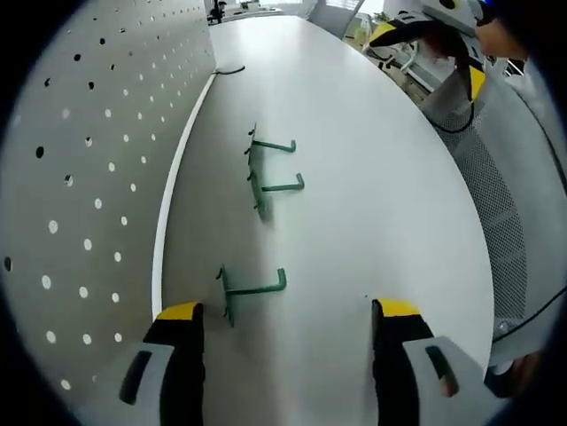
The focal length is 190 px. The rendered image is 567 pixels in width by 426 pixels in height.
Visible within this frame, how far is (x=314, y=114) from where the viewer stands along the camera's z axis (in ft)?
0.646

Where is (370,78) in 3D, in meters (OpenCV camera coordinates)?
(0.160, -0.262, 0.256)

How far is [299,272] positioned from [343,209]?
0.199 ft

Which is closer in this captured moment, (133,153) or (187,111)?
(133,153)

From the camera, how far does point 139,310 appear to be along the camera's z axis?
0.290 ft

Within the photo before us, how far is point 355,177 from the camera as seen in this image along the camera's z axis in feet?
0.523

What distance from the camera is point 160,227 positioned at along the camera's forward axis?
135 mm

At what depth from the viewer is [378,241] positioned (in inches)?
5.34

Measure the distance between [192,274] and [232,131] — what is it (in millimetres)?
149

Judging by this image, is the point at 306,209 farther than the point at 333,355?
Yes

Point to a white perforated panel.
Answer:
(97, 160)

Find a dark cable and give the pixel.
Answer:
[230, 72]

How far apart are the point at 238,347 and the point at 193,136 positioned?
8.45 inches

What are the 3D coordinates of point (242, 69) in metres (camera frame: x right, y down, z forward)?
(-0.081, -0.273, 0.262)

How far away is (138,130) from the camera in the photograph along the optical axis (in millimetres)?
99

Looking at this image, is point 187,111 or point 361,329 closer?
point 361,329

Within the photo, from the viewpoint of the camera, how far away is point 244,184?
0.156 metres

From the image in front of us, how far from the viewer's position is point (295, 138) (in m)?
0.178

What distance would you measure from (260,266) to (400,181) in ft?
0.495
